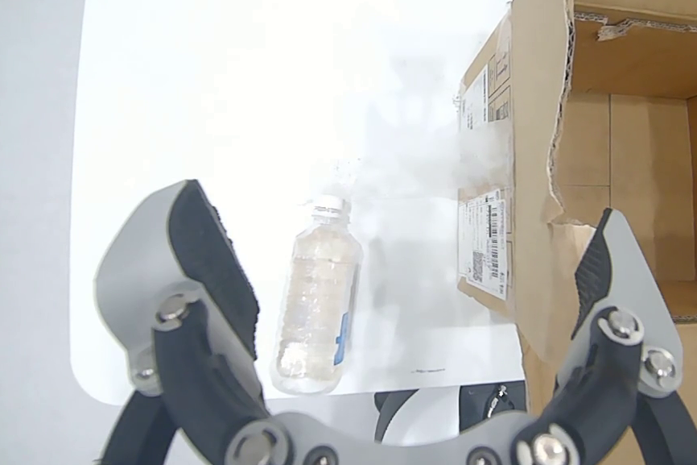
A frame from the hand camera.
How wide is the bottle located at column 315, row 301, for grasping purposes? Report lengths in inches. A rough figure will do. ~3 inches
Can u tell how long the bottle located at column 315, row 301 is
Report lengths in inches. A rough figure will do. ~7 inches
